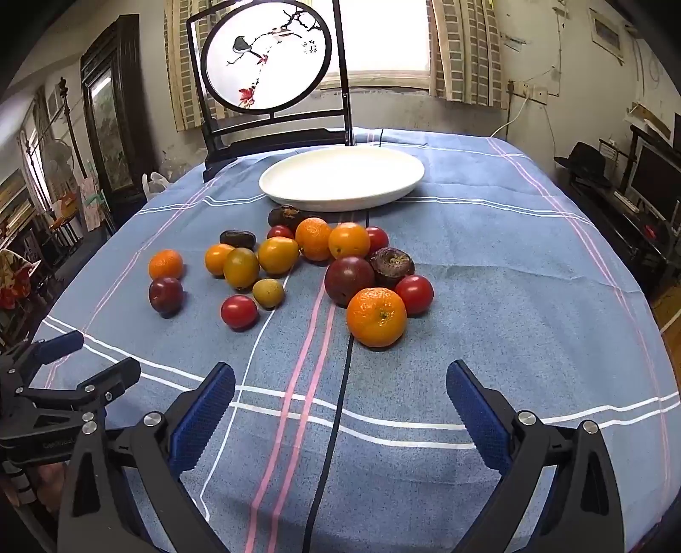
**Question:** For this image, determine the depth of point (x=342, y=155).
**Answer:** roughly 45.9 centimetres

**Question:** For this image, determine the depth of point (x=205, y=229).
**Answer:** roughly 34.3 centimetres

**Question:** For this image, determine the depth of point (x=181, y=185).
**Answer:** roughly 51.8 centimetres

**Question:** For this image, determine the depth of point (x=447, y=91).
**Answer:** roughly 72.7 centimetres

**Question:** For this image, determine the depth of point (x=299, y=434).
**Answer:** roughly 13.6 centimetres

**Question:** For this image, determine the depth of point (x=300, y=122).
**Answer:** roughly 108.5 centimetres

